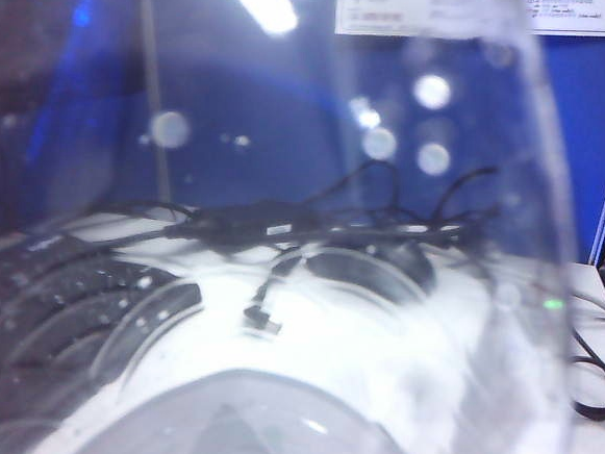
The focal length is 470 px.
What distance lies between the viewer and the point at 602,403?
32.6 centimetres

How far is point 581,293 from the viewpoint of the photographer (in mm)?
452

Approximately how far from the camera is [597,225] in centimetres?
50.6

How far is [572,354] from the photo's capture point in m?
0.36

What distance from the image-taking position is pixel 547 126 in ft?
1.67

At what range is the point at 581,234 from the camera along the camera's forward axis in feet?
1.70

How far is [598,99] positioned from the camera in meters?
0.48

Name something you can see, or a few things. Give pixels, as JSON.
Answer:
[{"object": "plastic bottle", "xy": [355, 330]}]

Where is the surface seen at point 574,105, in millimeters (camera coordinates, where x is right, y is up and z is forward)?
(278, 124, 489)

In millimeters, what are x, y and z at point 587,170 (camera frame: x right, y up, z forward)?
(297, 59, 497)

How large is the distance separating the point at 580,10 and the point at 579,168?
15.4 cm

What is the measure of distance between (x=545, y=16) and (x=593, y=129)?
12.4 cm

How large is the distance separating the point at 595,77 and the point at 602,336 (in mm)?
254

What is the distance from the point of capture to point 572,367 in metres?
0.36
